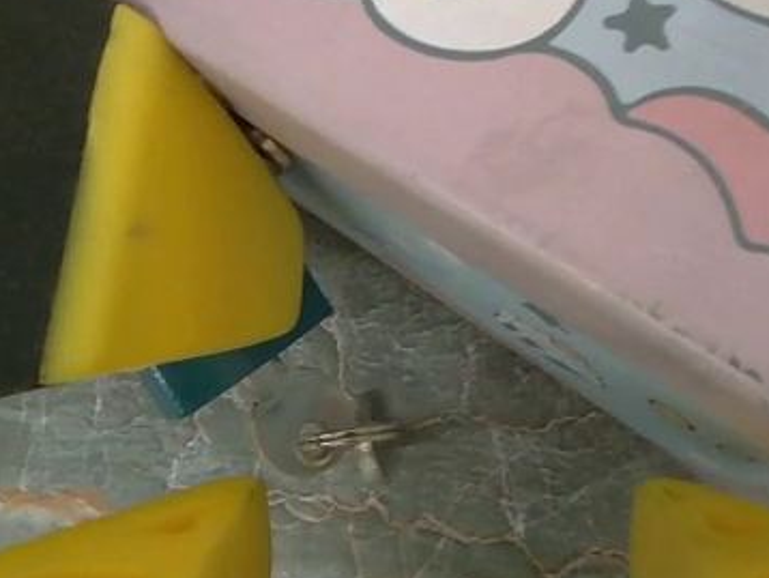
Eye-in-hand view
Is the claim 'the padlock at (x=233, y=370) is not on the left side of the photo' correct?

no

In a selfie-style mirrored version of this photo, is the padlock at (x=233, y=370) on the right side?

yes

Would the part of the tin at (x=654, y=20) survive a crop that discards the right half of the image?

no

